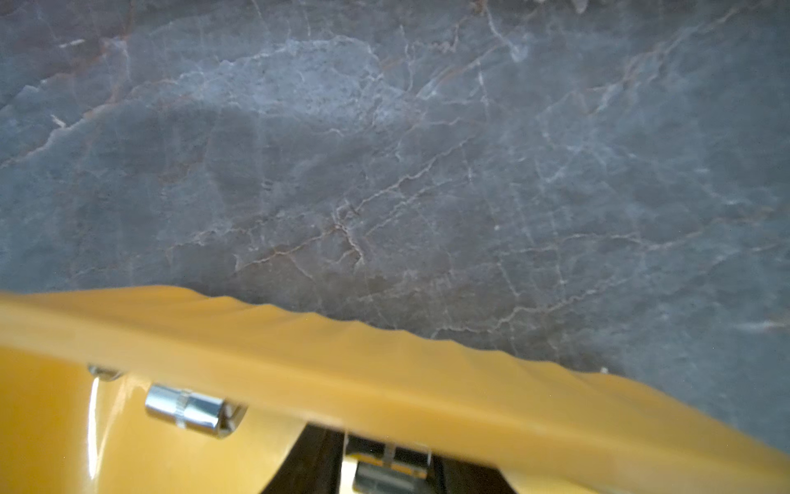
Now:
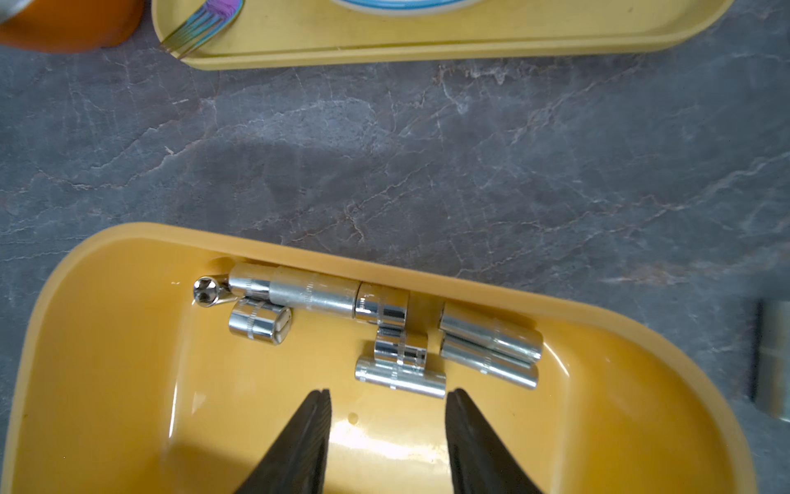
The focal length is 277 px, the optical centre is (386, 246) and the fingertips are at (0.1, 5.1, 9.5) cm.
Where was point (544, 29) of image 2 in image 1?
out of view
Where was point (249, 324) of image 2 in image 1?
[179, 405]
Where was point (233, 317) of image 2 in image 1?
[153, 392]
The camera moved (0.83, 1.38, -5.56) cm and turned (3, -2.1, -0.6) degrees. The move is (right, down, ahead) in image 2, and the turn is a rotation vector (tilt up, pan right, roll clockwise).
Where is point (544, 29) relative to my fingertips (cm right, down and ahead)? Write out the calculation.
Same point in image 1: out of view, so can't triangulate
Depth by eye: about 14.4 cm
Right of the camera: about 8.2 cm
Down from the camera: about -10.6 cm
Offset = (right, down, depth) - fingertips = (8.2, -10.6, 14.4) - (0.1, 5.1, 9.5) = (8.1, -15.7, 4.9) cm
Would the fingertips close on that exact spot? no
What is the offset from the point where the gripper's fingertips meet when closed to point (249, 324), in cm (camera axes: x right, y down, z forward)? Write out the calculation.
Same point in image 1: (179, 405)
Lens distortion: small
Without the rotation = (179, 405) rotated by (-3, 2.1, 0.6) degrees = (187, 418)
Shift in y = 418 - 324 = 94 px
Pixels from centre = 418 - 246 = 172 px
Depth = (focal length * move down - pixels from centre * move ahead) / shift = (277 * 1.38 - 172 * (-5.56)) / 94 = (382.26 - (-956.32)) / 94 = 1338.58 / 94 = 14.2 cm
Right of the camera: about -7.1 cm
Down from the camera: about 3.8 cm
Offset = (right, down, depth) - fingertips = (-7.1, 3.8, 14.2) - (0.1, 5.1, 9.5) = (-7.2, -1.3, 4.7) cm
Would the fingertips close on that exact spot? no
